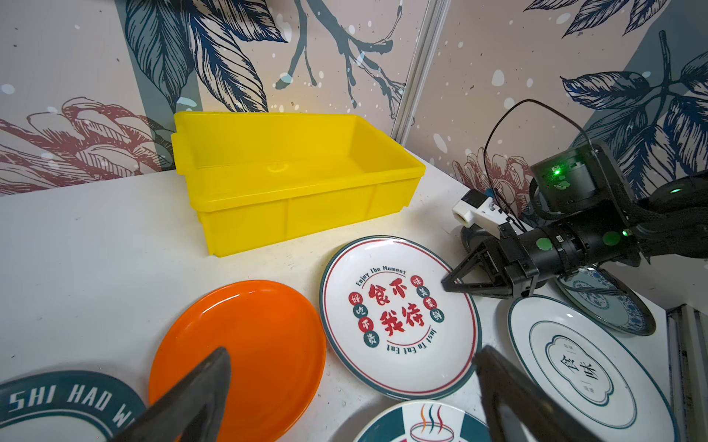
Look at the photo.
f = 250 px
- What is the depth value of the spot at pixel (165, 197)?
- I'd estimate 393 mm.
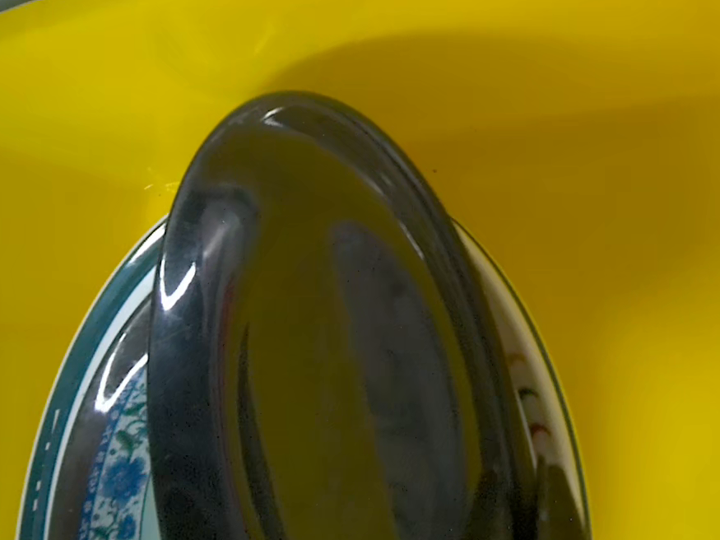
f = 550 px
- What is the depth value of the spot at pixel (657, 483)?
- I'd estimate 138 mm.
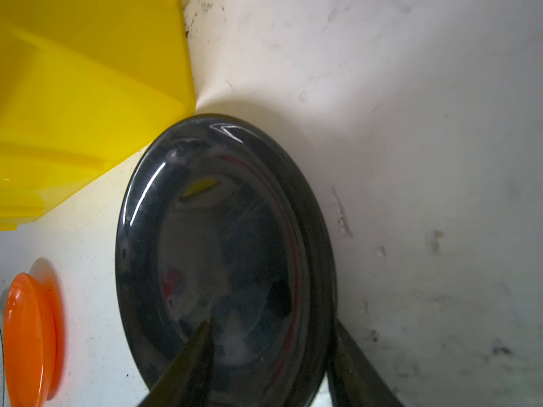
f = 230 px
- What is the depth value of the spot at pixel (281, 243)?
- I'd estimate 101 mm.
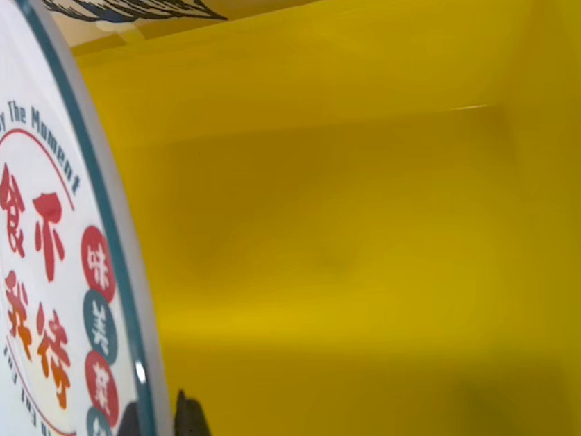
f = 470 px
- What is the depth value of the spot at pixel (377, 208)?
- I'd estimate 295 mm.
